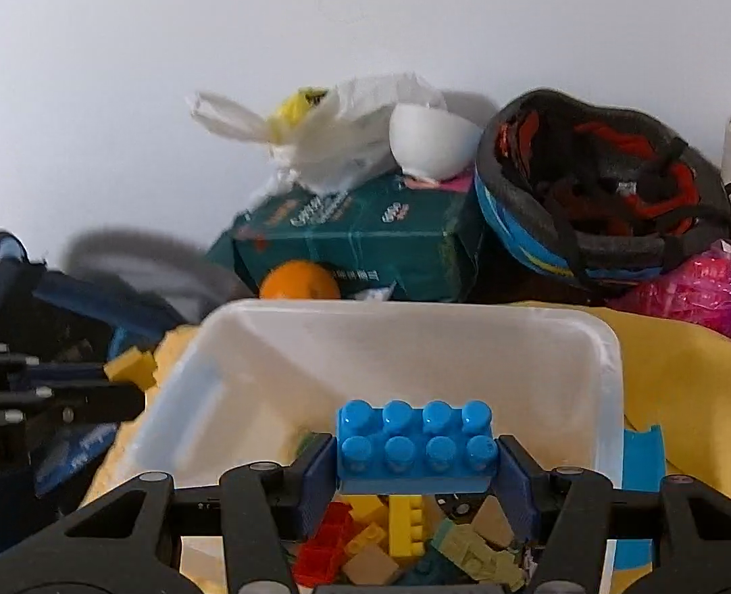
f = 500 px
- Does the yellow cloth at (706, 389) appear closer to the camera than the surface at (131, 137) in this picture? Answer yes or no.
= yes
- quick check: the surface at (263, 432) or the blue eight-stud brick at (415, 447) closer to cam?
= blue eight-stud brick at (415, 447)
- Depth-wise, how much farther is the surface at (304, 57) than the surface at (411, 327) (m)? Round it. Leave out the unit.
= 0.27
